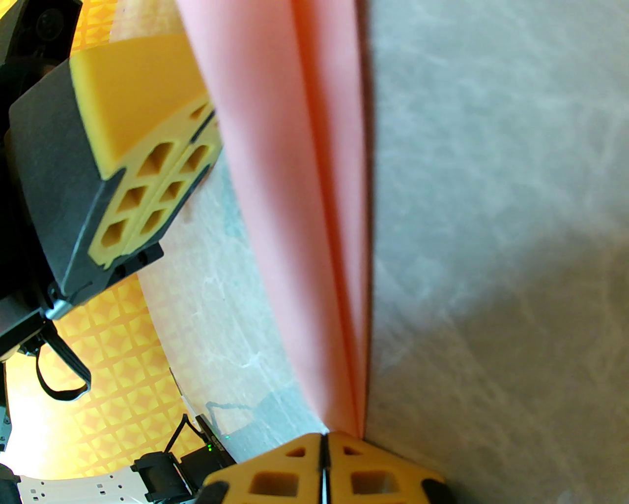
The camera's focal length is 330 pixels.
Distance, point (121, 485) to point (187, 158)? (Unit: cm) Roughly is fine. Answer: approx 43 cm
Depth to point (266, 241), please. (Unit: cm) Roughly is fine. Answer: The camera is 7 cm from point (266, 241).
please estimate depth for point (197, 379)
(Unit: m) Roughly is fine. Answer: About 0.30 m from the camera.
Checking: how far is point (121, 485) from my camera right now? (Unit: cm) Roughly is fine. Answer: Its depth is about 29 cm.
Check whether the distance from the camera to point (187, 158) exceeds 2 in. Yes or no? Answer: Yes
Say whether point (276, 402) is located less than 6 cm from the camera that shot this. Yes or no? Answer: No
